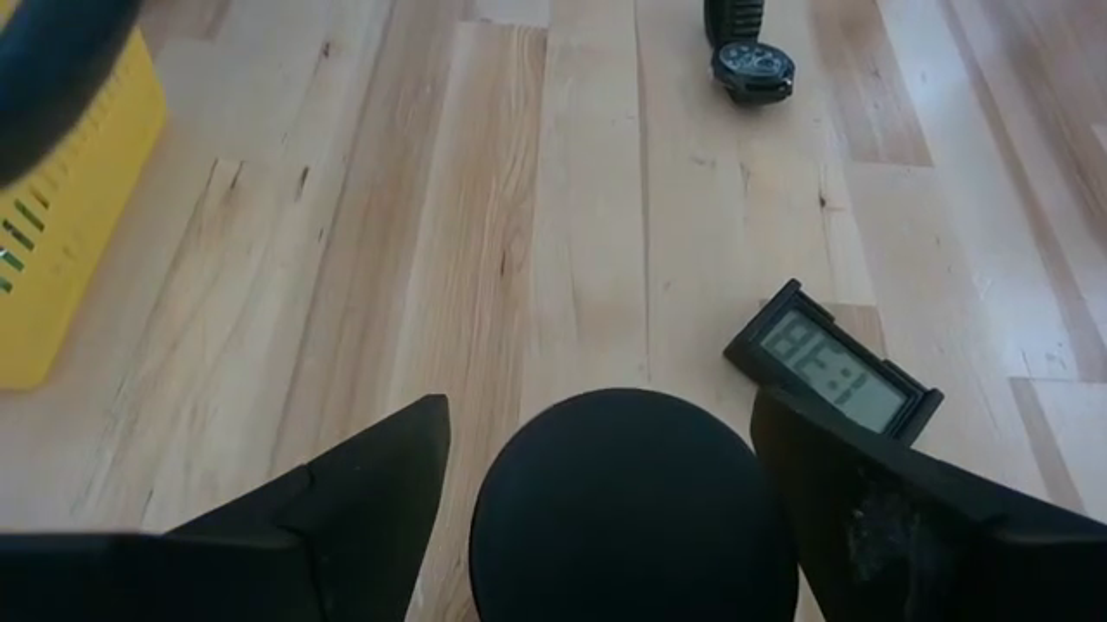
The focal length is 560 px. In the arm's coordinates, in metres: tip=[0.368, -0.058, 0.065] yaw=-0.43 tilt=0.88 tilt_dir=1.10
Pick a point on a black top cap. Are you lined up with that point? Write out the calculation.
Black top cap: pixel (632, 508)
Where the gripper would land if lowered straight down: (609, 413)
Gap right in the image: about 0.000 m
Gap up in the image: about -0.021 m
Image right, in the arm's axes = (cos(yaw), sin(yaw)) = (cos(-0.43), sin(-0.43)) = (0.909, -0.417)
Image up, in the arm's axes = (-sin(yaw), cos(yaw)) = (0.417, 0.909)
Move = gap right * image right + gap up * image up = 0.000 * (0.909, -0.417) + (-0.021) * (0.417, 0.909) = (-0.009, -0.019) m
Target = tip + move = (0.368, -0.058) + (-0.009, -0.019) = (0.359, -0.077) m
Distance to move = sqrt((-0.009)^2 + (-0.019)^2) = 0.021 m
Lined up (within 0.02 m)? 0.021 >= 0.02, so no
